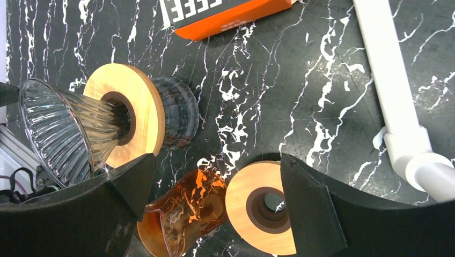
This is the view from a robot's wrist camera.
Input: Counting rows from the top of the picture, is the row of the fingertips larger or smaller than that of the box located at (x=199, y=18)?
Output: The row number is larger for the fingertips.
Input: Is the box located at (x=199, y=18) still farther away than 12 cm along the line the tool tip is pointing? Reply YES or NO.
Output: YES
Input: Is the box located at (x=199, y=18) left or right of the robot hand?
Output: It's left for the box located at (x=199, y=18).
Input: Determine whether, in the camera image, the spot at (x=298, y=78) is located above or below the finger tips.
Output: The spot at (x=298, y=78) appears above the finger tips in the camera image.
